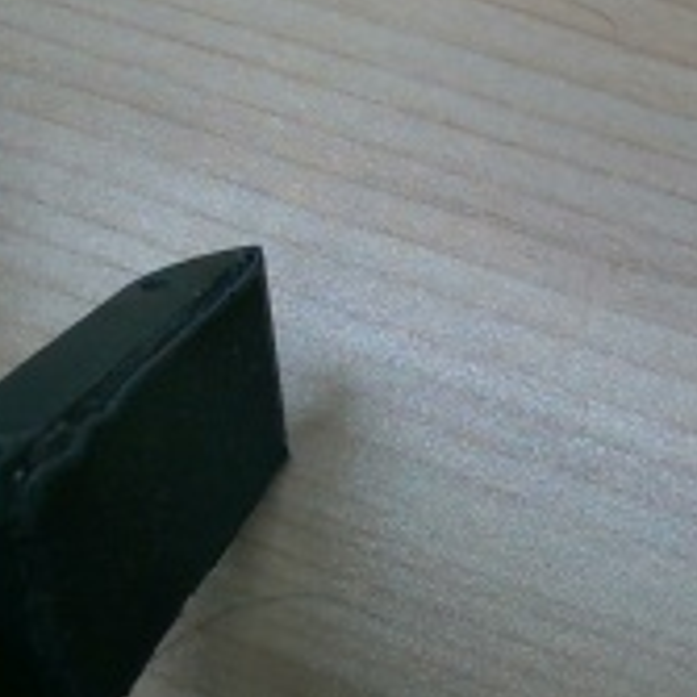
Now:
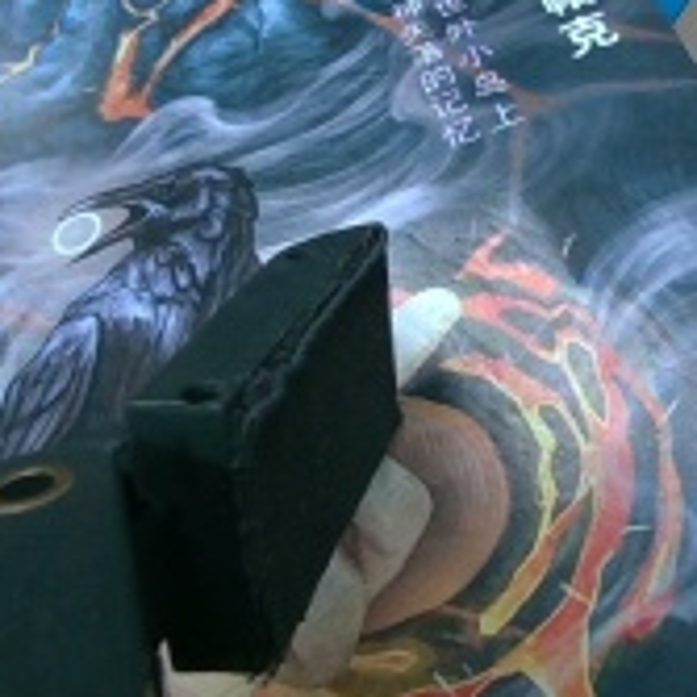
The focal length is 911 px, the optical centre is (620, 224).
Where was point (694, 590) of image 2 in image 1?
out of view
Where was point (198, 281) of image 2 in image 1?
out of view
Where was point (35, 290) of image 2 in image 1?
out of view
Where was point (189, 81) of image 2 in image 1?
out of view
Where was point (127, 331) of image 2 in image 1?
out of view
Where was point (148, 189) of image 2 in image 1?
out of view
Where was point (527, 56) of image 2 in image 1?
out of view
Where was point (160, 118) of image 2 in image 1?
out of view
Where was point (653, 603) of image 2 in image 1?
out of view
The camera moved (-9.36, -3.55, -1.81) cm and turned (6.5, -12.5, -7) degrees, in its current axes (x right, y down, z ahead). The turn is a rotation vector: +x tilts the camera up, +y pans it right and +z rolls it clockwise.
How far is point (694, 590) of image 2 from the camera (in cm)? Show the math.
Same point in image 1: out of view, so can't triangulate
Estimated depth ≈ 8.0 cm
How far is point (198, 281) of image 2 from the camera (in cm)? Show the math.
Same point in image 1: out of view, so can't triangulate
Estimated depth ≈ 9.9 cm
